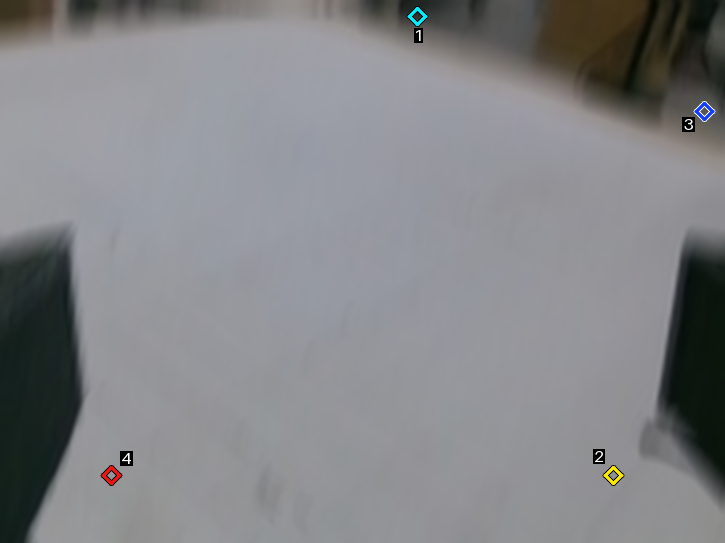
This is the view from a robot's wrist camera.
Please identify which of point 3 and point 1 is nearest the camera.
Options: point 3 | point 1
point 3

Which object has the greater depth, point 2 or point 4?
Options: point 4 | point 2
point 2

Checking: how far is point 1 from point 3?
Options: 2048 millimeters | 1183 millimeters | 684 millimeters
1183 millimeters

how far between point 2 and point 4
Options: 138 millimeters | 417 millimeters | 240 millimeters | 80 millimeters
138 millimeters

